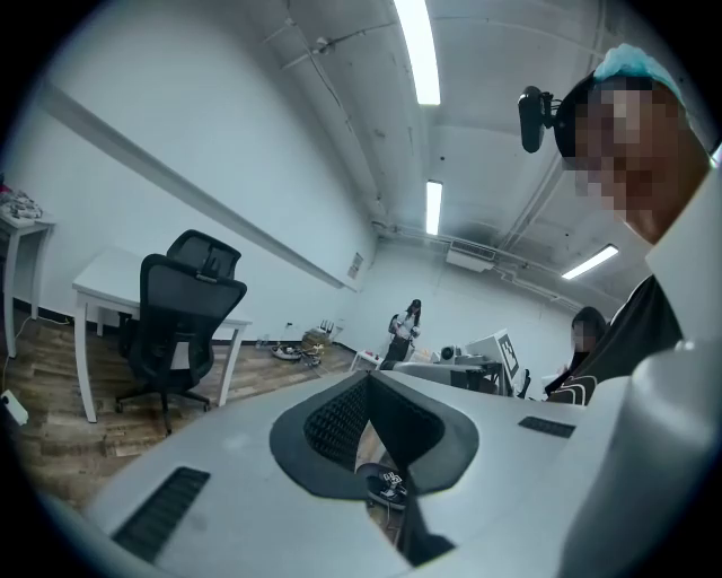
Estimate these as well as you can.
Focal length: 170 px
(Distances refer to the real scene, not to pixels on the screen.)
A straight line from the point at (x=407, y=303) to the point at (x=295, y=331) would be 252 centimeters long.
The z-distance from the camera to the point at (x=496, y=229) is 265 centimeters.
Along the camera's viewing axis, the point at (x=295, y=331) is 281 centimeters out.
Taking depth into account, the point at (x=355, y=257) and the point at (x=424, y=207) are 174 centimeters apart.
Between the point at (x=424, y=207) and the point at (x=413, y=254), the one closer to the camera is the point at (x=424, y=207).
